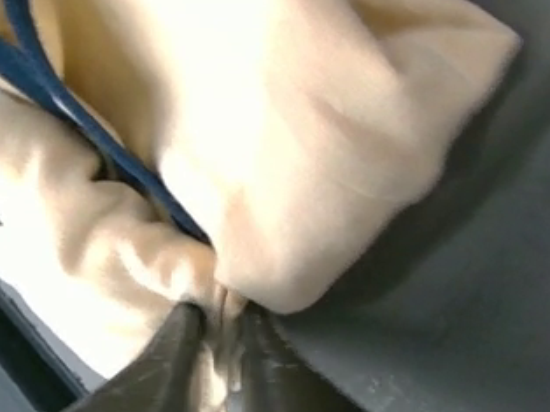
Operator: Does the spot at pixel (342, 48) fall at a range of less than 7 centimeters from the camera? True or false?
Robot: False.
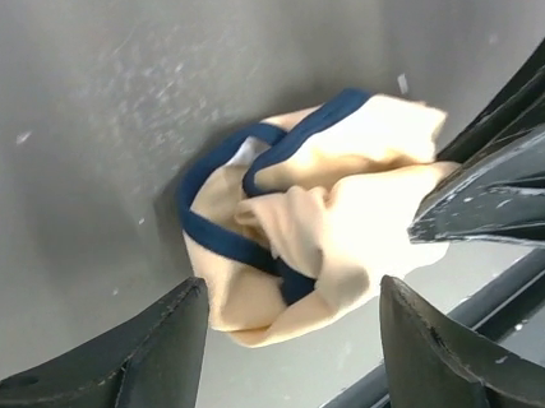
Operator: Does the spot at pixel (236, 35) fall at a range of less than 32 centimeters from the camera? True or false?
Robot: True.
